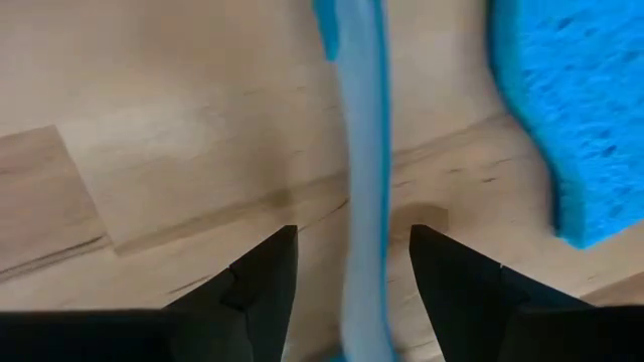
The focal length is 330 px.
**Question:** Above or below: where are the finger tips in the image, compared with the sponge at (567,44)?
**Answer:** In the image, the finger tips are below the sponge at (567,44).

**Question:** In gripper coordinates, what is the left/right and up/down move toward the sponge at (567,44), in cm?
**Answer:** The gripper should go 6.6 centimetres to the right and 6.1 centimetres up.

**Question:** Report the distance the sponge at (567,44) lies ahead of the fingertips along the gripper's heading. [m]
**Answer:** Roughly 0.017 metres.

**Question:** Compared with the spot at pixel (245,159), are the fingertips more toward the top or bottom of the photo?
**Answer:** The fingertips are nearer the bottom of the photo than the spot at pixel (245,159).

